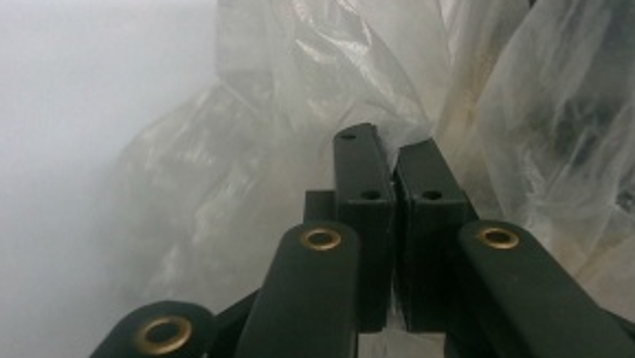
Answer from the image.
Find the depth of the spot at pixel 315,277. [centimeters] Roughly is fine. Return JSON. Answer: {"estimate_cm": 7}
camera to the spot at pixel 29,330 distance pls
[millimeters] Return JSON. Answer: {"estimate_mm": 111}
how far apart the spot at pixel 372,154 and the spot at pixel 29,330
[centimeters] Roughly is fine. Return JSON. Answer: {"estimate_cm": 9}
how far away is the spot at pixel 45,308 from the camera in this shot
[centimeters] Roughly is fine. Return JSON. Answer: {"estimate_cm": 11}
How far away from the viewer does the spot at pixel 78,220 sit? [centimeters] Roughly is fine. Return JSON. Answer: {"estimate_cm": 13}
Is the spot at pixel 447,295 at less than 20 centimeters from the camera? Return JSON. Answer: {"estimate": true}
